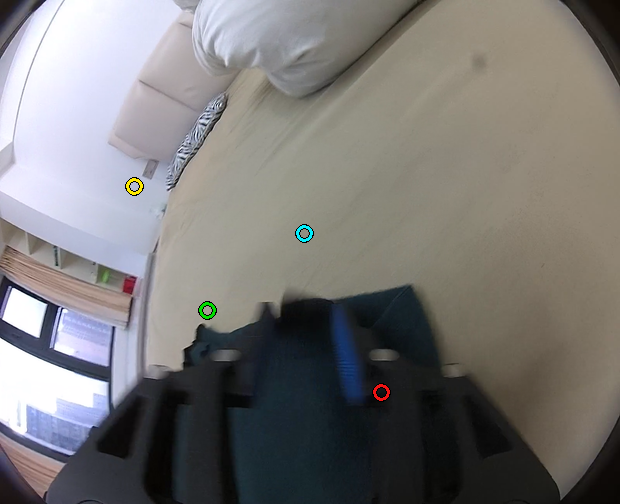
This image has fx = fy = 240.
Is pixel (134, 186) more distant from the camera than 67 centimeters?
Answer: yes
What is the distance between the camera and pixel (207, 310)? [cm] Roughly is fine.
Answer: 31 centimeters
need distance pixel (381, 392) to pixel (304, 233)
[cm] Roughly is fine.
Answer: 16 centimeters
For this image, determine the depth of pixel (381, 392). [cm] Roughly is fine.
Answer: 6 centimeters
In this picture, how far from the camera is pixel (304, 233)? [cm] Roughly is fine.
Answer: 21 centimeters
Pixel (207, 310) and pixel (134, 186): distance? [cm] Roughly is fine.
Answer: 177 centimeters
